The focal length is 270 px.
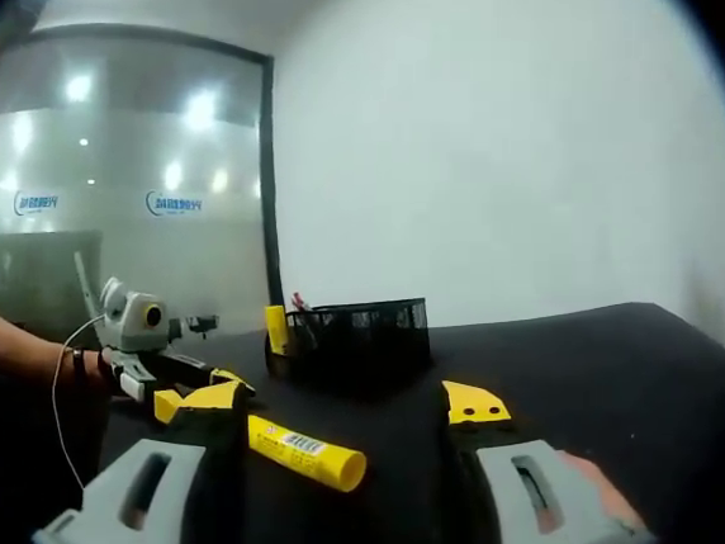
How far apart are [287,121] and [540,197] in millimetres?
1107

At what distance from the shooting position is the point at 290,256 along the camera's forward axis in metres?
1.075

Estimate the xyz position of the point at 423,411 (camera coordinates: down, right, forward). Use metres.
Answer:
(0.132, 0.059, 0.225)

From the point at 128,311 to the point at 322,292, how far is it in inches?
30.26

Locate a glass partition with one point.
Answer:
(95, 213)

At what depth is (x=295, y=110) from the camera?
1039 millimetres

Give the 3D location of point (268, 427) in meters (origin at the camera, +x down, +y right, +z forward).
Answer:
(0.119, -0.069, 0.170)

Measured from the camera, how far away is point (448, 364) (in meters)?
0.352

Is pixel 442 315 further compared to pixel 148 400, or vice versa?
pixel 442 315

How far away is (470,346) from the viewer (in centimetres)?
42.0

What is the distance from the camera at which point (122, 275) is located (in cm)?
67.3

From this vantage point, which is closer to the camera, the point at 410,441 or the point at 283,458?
the point at 283,458

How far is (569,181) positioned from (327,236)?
2.490 feet

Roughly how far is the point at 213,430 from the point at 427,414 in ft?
0.676

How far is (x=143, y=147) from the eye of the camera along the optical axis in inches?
28.85

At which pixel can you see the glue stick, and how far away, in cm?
(304, 452), 14.0 cm

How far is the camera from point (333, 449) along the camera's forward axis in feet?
0.458

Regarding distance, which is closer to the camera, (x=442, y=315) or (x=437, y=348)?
(x=437, y=348)

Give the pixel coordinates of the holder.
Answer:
[355,334]

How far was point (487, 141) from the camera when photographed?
0.540 metres
